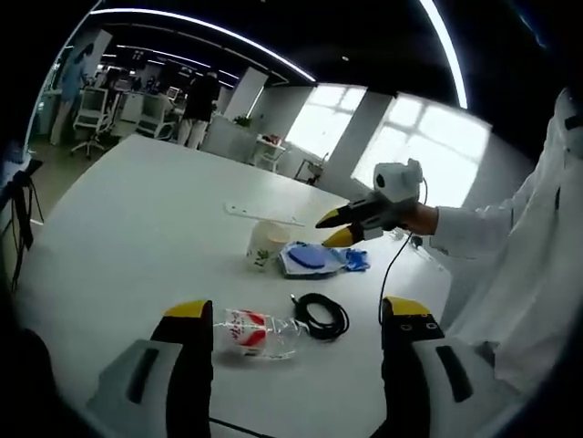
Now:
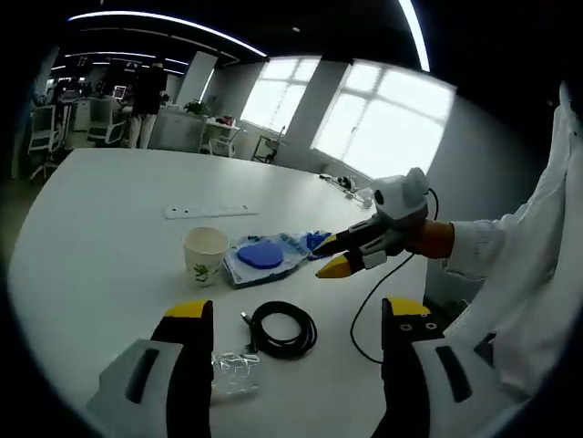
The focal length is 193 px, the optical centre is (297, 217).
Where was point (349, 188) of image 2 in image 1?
hidden
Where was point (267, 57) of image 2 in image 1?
[316, 82]
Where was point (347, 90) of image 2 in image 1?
[390, 124]
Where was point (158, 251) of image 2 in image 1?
[219, 236]
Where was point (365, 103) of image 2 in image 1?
[406, 138]
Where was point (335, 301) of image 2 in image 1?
[364, 306]
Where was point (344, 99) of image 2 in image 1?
[387, 132]
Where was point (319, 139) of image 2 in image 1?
[360, 169]
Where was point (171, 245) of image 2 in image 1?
[232, 234]
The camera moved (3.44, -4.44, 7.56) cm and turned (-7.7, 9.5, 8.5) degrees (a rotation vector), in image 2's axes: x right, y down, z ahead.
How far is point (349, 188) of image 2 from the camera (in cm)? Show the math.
In image 1: hidden, so can't triangulate
Depth ≈ 178.2 cm
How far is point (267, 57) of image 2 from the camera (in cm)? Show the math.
In image 1: (316, 82)
Lens distortion: too large to triangulate
Depth ≈ 342.4 cm
